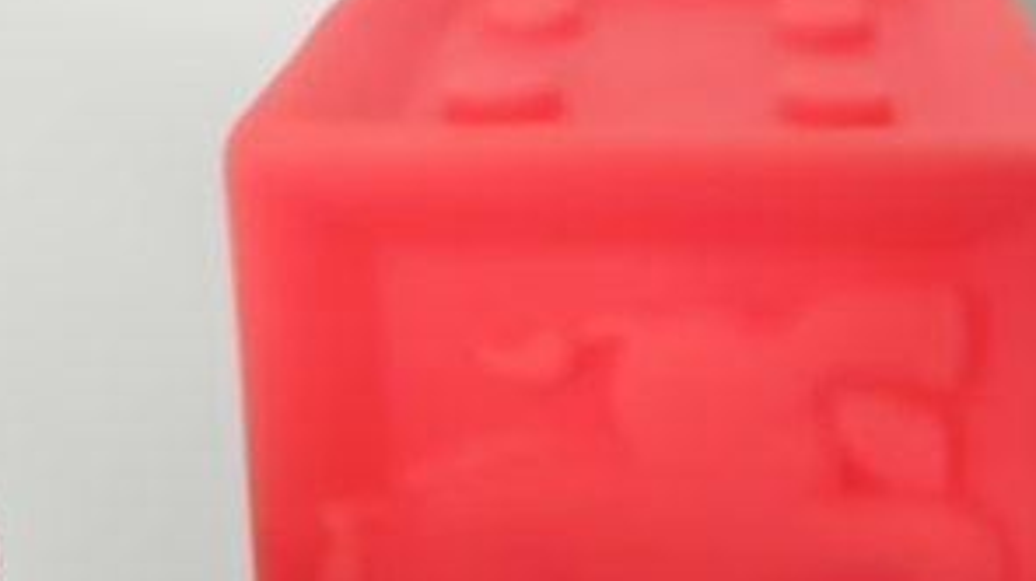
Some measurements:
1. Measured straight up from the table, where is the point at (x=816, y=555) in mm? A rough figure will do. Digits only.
106
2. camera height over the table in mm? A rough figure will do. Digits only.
207
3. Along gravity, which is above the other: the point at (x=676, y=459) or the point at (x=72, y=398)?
point at (x=676, y=459)
